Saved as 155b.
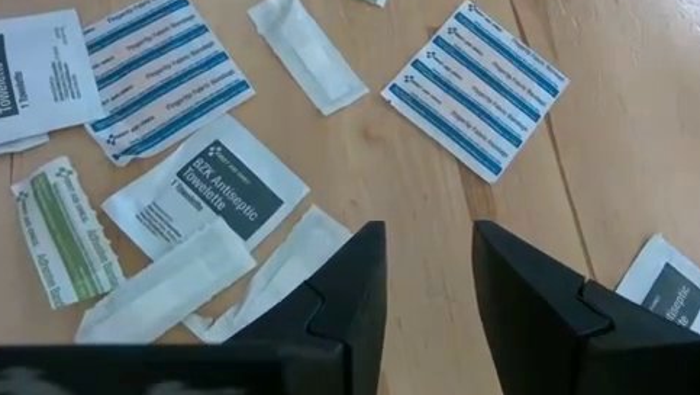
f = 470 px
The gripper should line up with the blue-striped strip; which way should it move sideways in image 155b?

Right.

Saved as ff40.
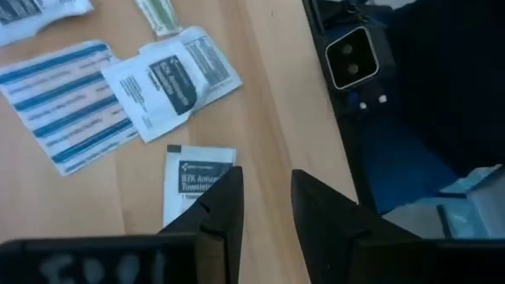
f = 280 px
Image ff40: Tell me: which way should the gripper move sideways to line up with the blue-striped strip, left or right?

Left.

